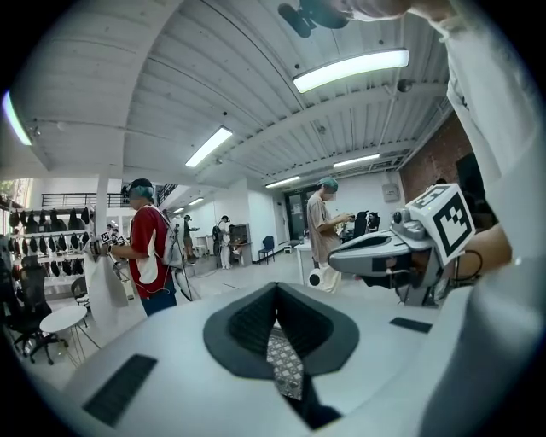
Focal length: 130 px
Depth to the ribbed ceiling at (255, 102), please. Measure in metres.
approximately 1.43 metres
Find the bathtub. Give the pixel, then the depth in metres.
can't see any bathtub
